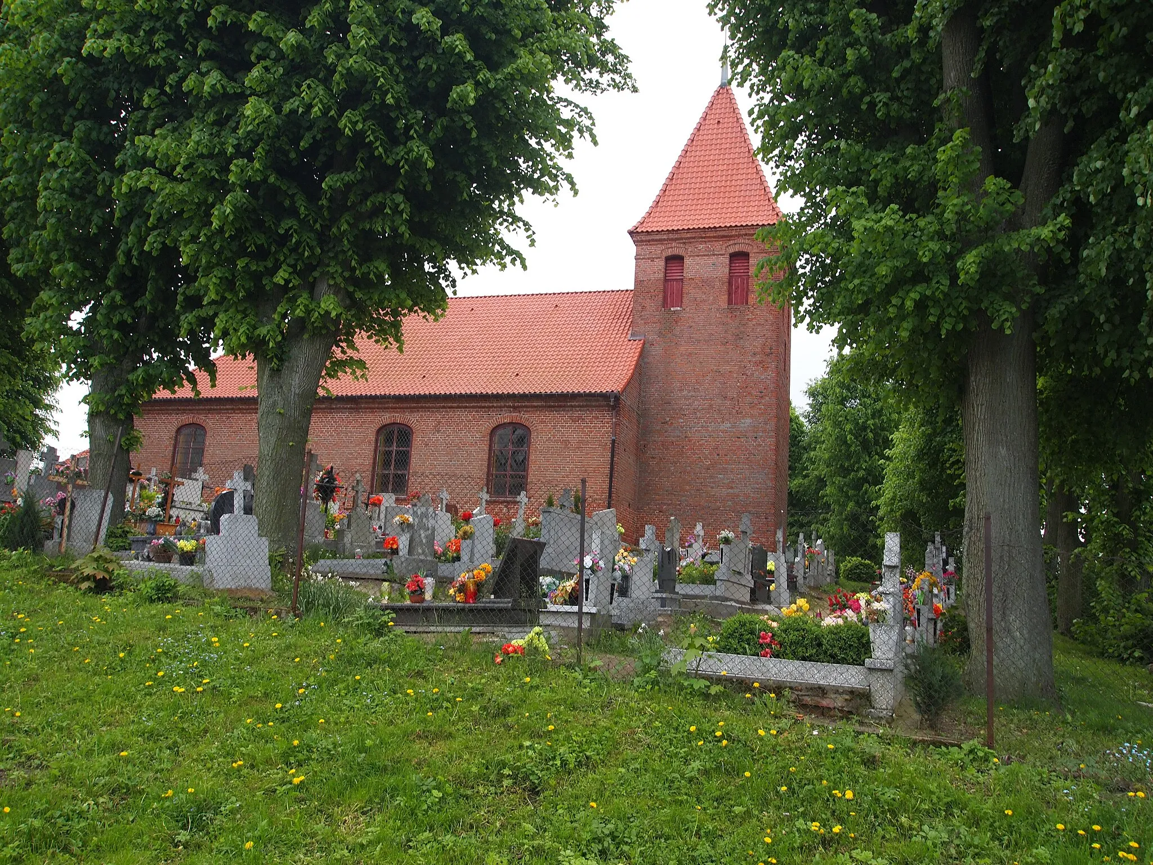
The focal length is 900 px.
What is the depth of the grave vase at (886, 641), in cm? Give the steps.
Edge pixels: (884, 623), (884, 660)
True size ~ 30.1 cm
Size in pixels = 660 - 623 = 37 px
Depth = focal length * true size / size in pixels = 900 * 30.1 / 37 = 732.2 cm
